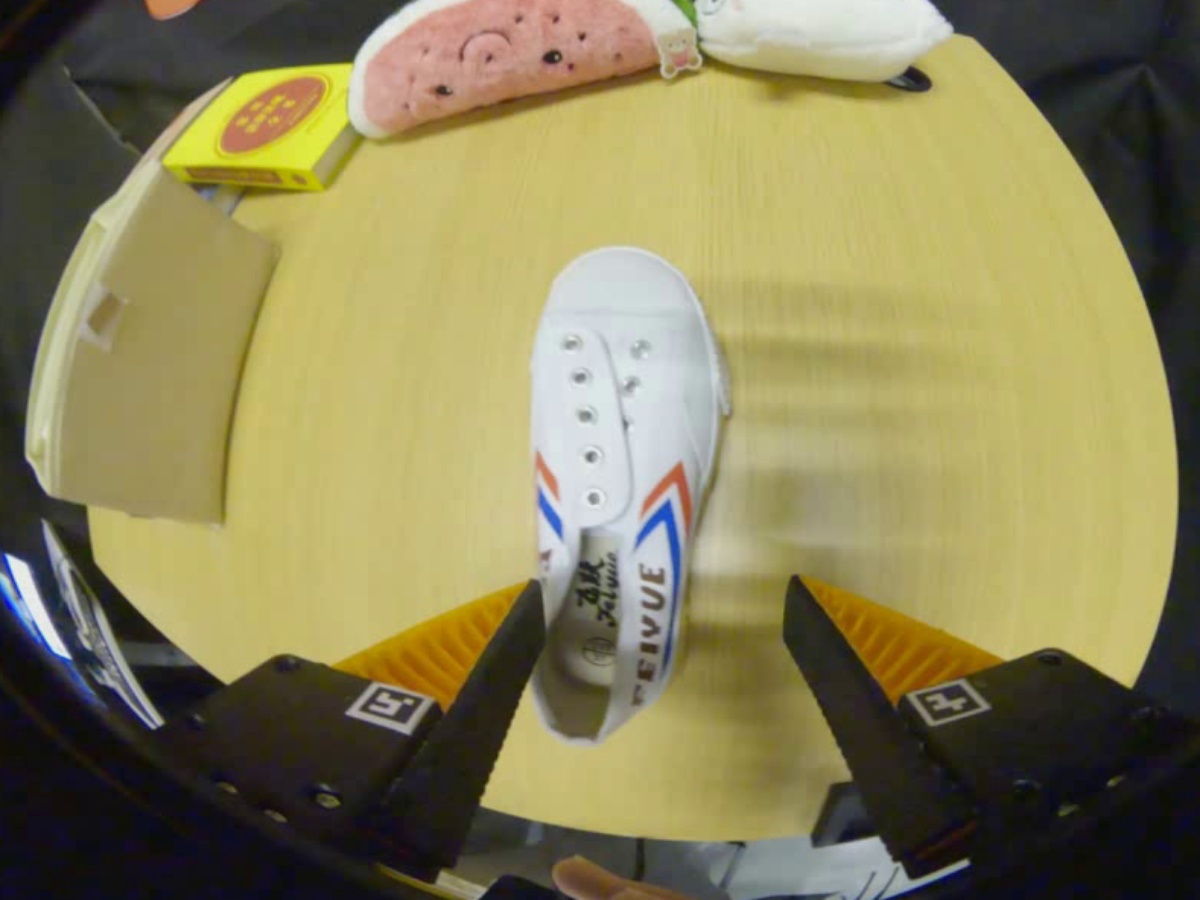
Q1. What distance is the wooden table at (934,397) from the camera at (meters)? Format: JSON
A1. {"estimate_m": 0.217}

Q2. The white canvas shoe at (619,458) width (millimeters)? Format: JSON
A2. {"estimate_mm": 69}

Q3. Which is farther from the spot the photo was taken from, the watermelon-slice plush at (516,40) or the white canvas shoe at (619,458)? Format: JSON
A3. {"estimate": "watermelon-slice plush"}

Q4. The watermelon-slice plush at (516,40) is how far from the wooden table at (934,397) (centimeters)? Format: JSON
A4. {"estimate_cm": 38.4}

